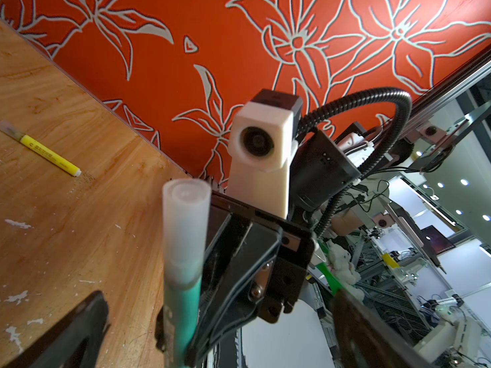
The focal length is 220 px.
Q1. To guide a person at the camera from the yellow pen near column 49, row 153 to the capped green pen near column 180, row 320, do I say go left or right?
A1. right

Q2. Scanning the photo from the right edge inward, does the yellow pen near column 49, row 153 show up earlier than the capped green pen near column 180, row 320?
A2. no

